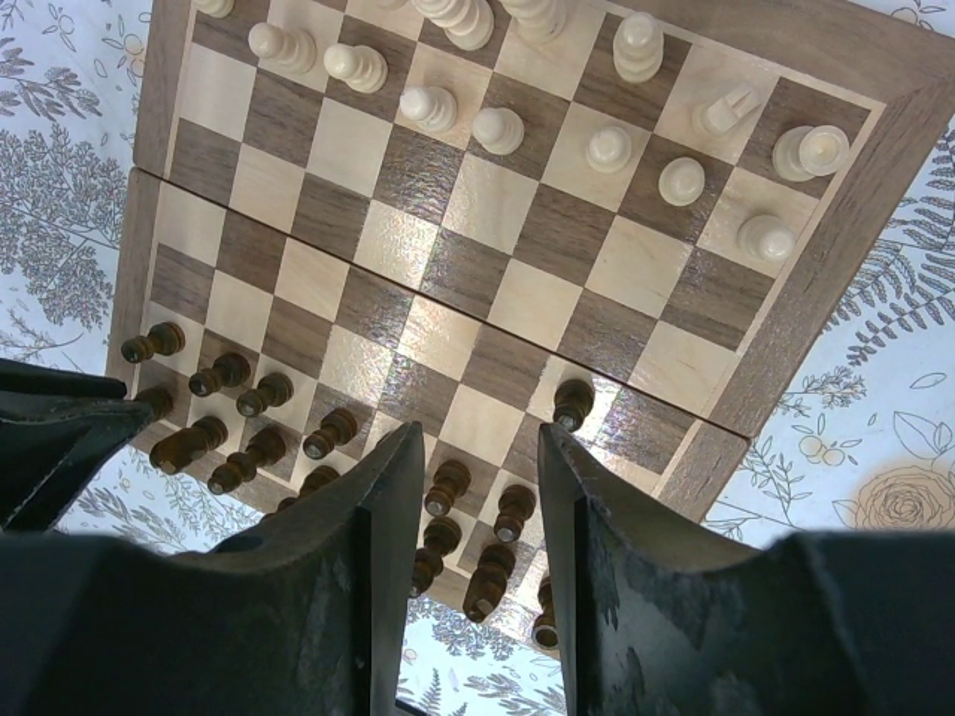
**pos of the dark pawn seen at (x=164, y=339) relative to cam, x forward, y right, z up, in mm**
(270, -148, 12)

